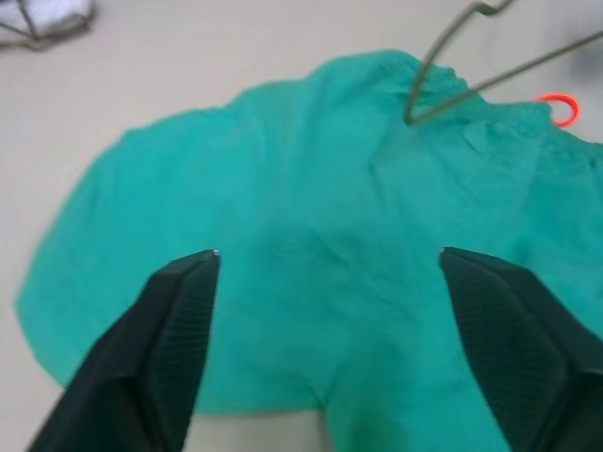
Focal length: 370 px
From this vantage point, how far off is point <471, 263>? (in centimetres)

8.8

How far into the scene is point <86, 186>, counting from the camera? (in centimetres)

25.0

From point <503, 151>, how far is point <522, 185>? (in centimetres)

2.9

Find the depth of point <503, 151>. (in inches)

9.5

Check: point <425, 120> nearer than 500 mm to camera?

yes

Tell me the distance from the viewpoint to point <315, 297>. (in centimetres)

19.9

